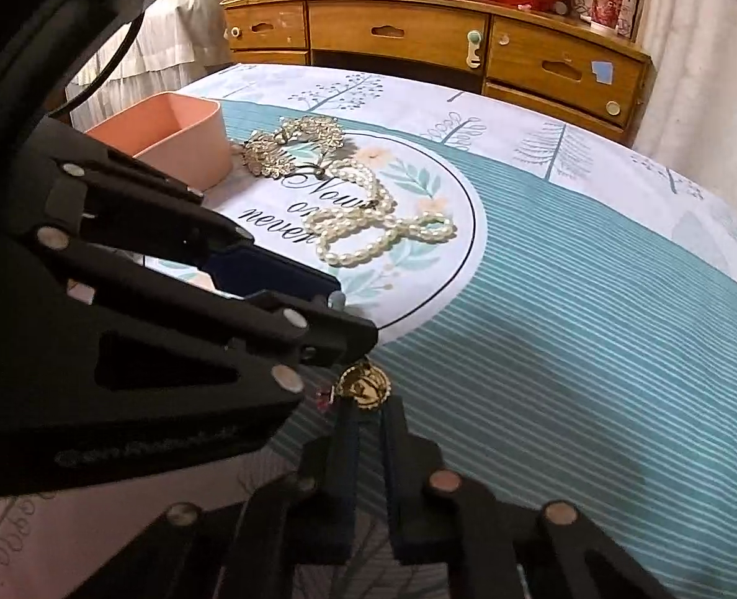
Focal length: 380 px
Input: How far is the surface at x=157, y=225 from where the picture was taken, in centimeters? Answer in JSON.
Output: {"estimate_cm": 10.2}
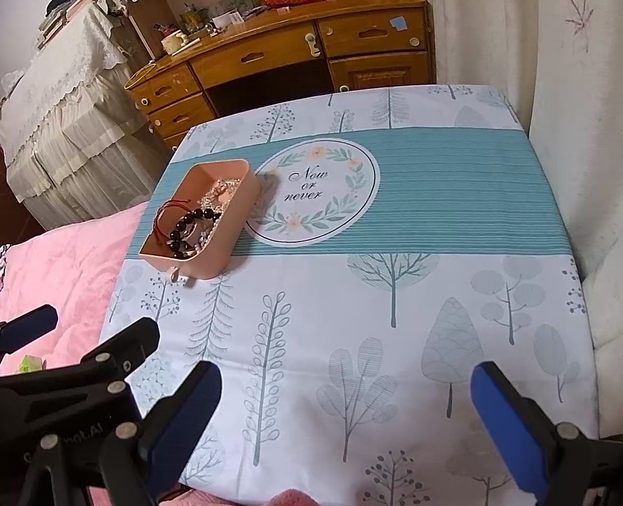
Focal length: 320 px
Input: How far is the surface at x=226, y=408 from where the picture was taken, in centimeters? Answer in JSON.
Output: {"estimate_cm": 30.1}
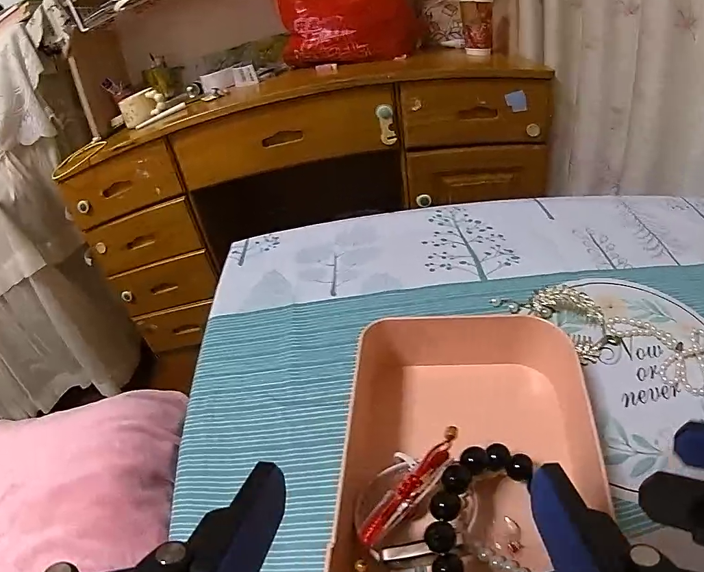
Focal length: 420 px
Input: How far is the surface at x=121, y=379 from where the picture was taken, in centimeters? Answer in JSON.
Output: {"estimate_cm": 113.8}
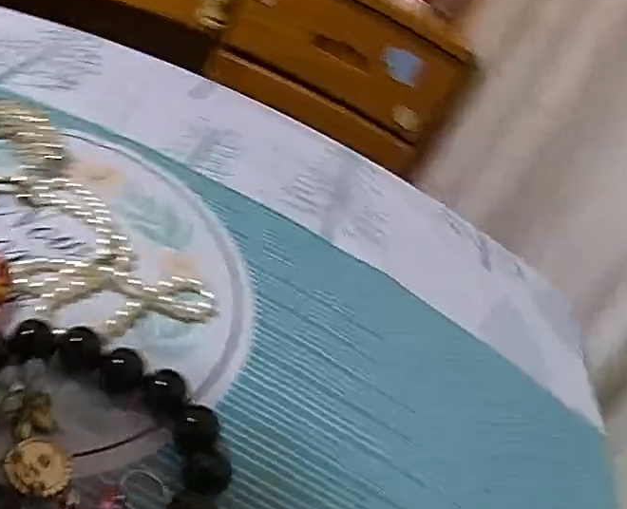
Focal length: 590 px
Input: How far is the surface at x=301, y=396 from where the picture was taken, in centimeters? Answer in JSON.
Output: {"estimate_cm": 21.5}
